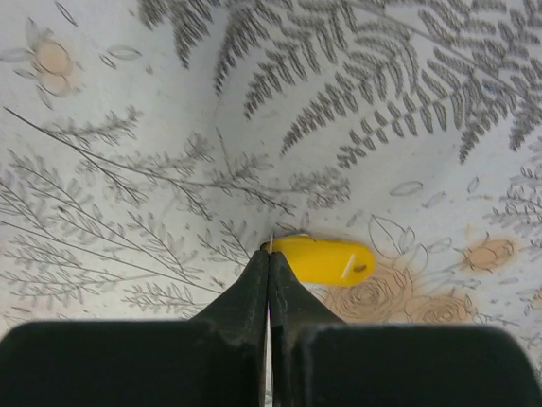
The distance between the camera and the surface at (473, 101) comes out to 13 centimeters.
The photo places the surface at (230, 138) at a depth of 13 centimeters.
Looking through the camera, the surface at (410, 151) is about 13 centimeters away.
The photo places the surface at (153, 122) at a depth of 12 centimeters.
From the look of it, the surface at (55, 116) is 12 centimeters from the camera.
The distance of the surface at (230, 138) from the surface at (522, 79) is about 10 centimeters.
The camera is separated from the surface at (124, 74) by 12 centimeters.
